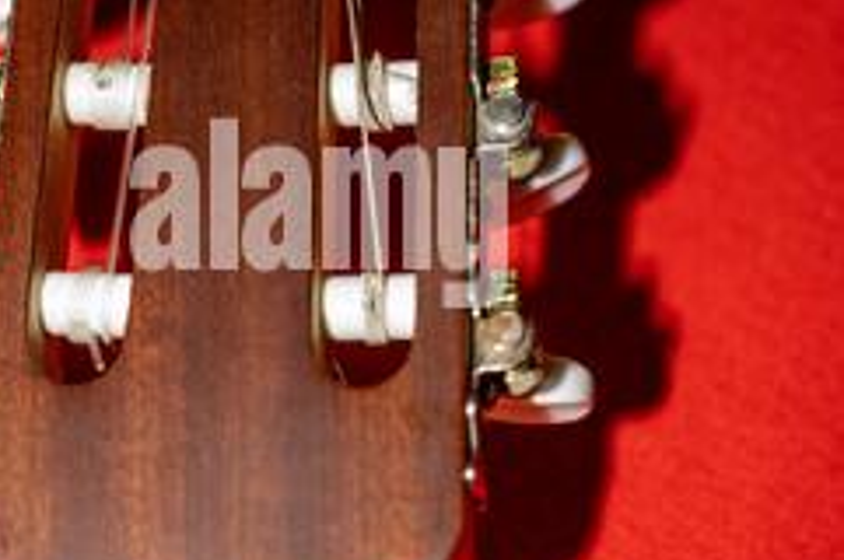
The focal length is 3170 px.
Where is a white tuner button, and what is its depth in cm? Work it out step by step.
Location: (551, 397)
Endpoints: (492, 418), (590, 379)
Apparent span = √((590 - 492)² + (418 - 379)²) = 105 px
Actual span ≈ 1.5 cm
Distance = focal length · actual span / apparent span = 3170 · 1.5 / 105 = 45.3 cm
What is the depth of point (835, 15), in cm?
55.2
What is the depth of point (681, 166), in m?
0.537
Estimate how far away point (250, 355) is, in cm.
43.4
